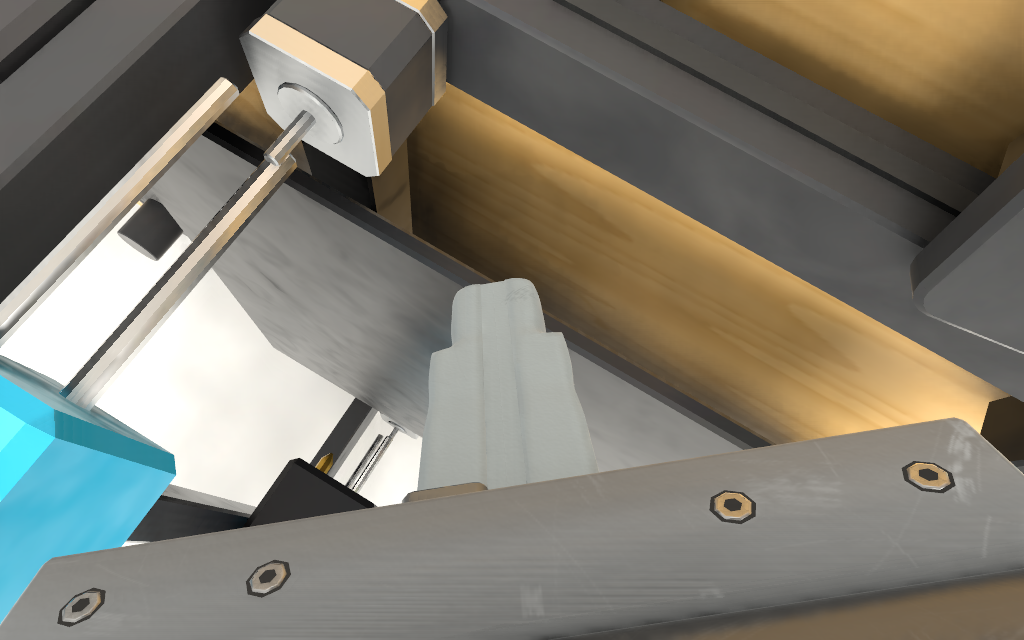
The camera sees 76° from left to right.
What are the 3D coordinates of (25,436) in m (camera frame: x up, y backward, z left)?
(-0.021, -0.120, 0.089)

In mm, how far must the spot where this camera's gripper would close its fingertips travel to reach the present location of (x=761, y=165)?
81

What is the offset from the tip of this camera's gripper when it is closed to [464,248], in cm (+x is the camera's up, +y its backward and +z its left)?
(4.6, -26.5, 2.8)

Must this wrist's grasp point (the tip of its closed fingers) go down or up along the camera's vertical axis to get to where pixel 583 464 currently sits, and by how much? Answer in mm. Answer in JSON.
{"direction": "down", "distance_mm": 22}

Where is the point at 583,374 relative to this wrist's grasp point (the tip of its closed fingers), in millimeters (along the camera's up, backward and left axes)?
(-21, -79, -30)

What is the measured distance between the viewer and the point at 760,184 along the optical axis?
18.0 centimetres

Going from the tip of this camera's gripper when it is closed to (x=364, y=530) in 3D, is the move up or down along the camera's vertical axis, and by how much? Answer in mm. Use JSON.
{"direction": "down", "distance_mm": 25}

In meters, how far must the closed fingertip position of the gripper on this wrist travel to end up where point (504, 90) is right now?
0.081

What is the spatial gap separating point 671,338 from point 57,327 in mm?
800

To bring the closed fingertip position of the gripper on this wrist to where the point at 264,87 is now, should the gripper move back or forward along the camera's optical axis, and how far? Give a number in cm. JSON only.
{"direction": "forward", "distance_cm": 2.8}

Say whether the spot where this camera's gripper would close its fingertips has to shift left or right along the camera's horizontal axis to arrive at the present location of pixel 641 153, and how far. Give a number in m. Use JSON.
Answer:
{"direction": "right", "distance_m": 0.042}

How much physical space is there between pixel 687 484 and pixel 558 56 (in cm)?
14.0

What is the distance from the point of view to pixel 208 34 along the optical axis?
0.178 metres

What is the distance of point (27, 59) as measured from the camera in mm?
158

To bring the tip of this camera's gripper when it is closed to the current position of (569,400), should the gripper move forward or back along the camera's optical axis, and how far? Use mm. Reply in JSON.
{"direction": "back", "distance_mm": 53}

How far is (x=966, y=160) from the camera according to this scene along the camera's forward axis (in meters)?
0.193

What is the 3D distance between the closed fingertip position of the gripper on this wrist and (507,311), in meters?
0.020

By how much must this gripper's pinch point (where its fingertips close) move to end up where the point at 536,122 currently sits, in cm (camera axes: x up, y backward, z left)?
(6.2, -4.4, -1.1)

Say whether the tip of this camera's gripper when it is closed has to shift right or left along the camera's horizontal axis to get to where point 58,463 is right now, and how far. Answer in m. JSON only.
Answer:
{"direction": "left", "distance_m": 0.086}
